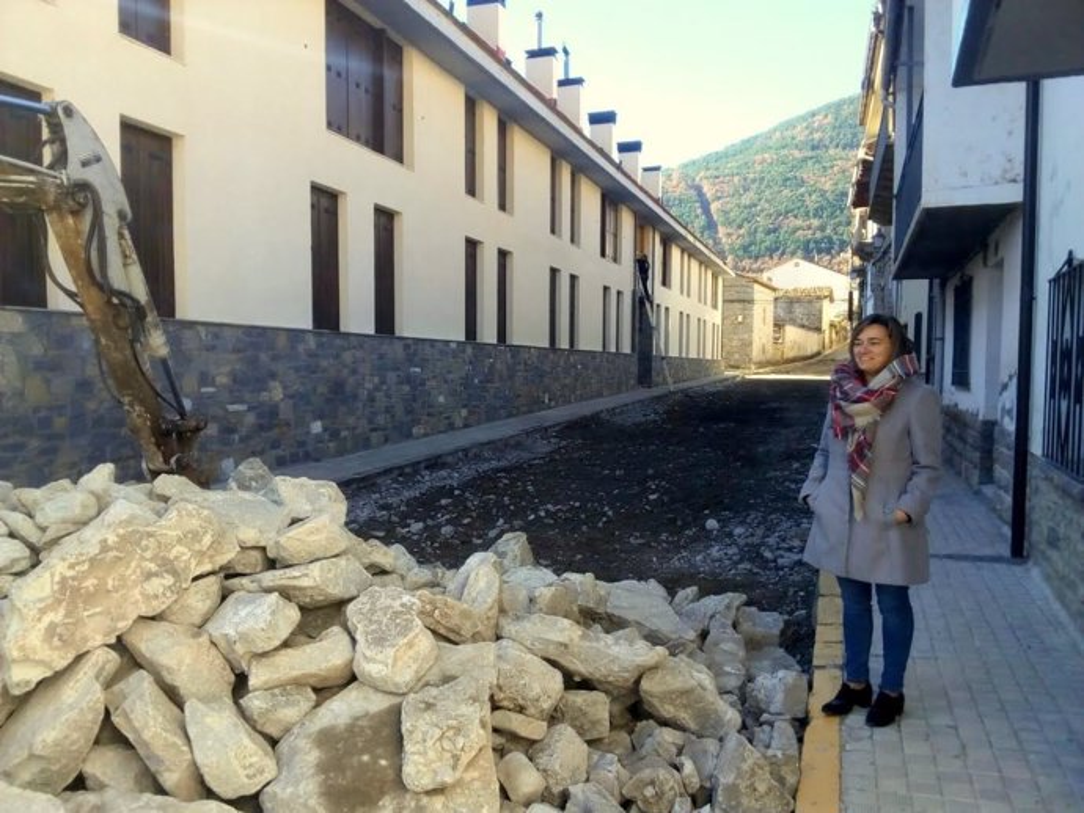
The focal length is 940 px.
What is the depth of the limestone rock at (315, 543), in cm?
397.7
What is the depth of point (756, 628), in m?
5.270
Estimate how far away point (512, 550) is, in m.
5.961
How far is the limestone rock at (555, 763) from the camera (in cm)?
336.7
